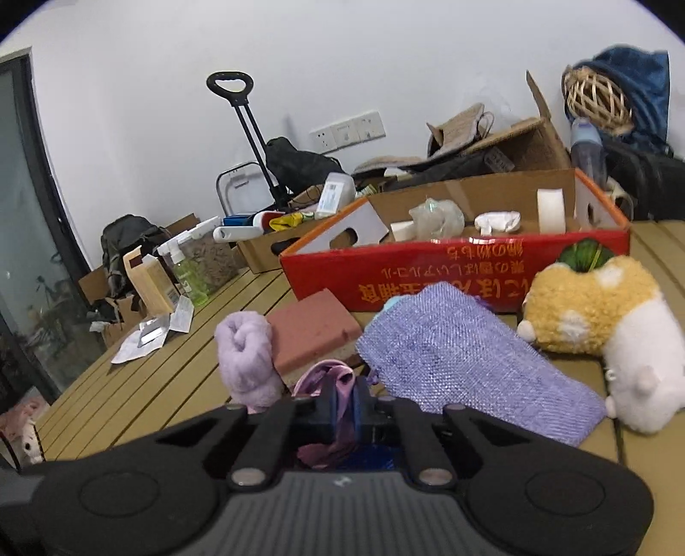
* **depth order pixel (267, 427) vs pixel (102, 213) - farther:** pixel (102, 213)
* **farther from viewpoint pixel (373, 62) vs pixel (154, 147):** pixel (154, 147)
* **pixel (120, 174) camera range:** 55 inches
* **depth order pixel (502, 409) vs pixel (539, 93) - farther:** pixel (539, 93)
